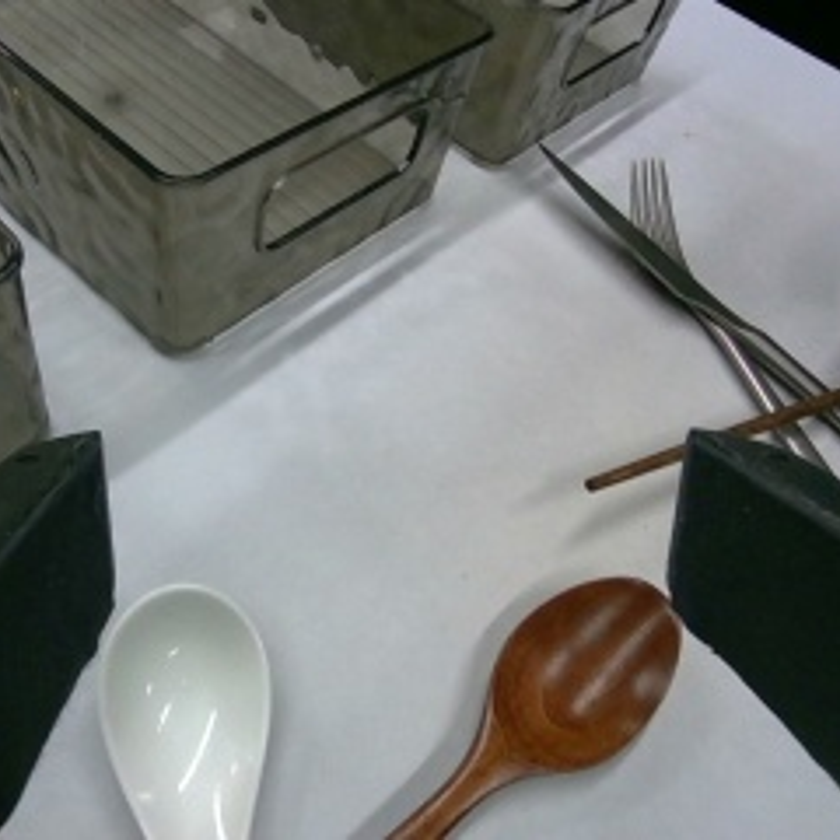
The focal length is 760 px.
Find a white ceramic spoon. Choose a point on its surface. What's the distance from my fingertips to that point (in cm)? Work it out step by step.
Where the fingertips would meet: pixel (396, 471), depth: about 11.4 cm
White ceramic spoon: pixel (187, 673), depth: about 20.1 cm
Forward = object depth - fingertip depth = 20.1 - 11.4 = 8.7 cm
Right of the fingertips: about -4.8 cm
Down from the fingertips: about 6.0 cm
Distance = sqrt(forward^2 + right^2 + down^2) = sqrt(8.7^2 + (-4.8)^2 + 6.0^2) = 11.6 cm
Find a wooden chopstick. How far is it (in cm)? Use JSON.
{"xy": [834, 397], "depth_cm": 29.5}
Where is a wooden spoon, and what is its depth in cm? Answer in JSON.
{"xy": [586, 659], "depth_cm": 20.7}
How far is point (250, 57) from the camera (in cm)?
36.9
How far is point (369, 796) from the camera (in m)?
0.196
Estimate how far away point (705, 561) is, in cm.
9.0
